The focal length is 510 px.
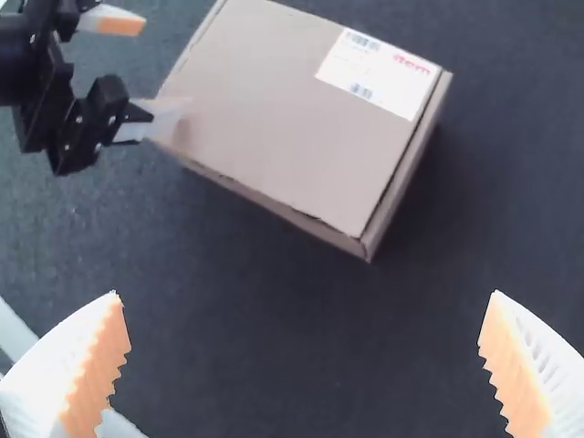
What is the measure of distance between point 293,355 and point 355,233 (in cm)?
13.6

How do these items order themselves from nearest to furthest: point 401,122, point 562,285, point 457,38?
point 401,122 < point 562,285 < point 457,38

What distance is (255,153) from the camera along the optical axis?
30.0 cm

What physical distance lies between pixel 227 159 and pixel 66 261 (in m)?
0.214

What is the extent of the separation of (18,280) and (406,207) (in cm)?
36.6

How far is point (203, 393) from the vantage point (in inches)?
14.82

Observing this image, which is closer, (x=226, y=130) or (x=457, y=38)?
(x=226, y=130)

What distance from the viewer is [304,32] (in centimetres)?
31.3

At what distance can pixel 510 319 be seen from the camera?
115mm

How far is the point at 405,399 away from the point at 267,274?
0.472 feet

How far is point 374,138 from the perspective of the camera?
0.952ft

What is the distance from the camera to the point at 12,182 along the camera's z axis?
437mm

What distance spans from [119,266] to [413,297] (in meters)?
0.243

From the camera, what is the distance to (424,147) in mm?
382

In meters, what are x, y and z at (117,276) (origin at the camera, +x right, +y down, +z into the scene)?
(-0.155, 0.040, 0.403)

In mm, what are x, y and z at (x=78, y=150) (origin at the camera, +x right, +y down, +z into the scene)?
(-128, -47, 265)

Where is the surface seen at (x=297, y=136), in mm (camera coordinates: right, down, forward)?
(-1, -56, 297)

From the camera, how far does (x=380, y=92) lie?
11.70 inches

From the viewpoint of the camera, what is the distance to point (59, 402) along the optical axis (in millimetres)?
87

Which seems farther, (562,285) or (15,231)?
(15,231)

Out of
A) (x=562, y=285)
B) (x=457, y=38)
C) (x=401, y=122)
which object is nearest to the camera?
(x=401, y=122)

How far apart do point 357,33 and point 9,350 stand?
426 mm

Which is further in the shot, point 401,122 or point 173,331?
point 173,331
